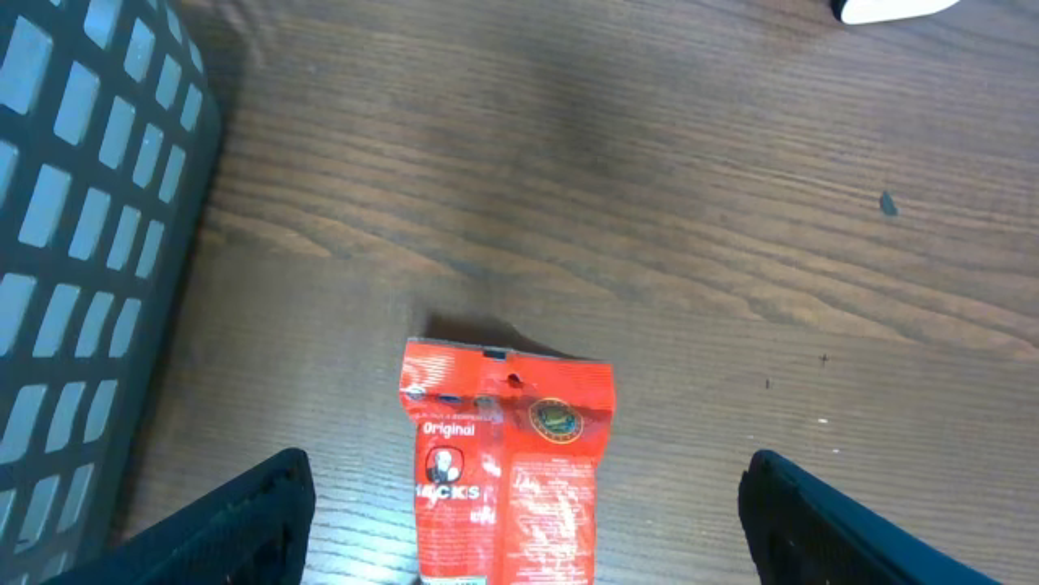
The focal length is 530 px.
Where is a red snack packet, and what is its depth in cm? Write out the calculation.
Pixel: (510, 408)
Edge pixels: (416, 460), (594, 481)
Size in the image = sqrt((594 - 416)^2 + (481 - 460)^2) = 179 px
True size ≈ 8.6 cm
Distance = focal length * true size / size in the image = 530 * 8.6 / 179 = 25.5 cm
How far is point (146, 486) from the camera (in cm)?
26.8
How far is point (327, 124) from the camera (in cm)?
30.6
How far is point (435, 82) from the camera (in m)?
0.315
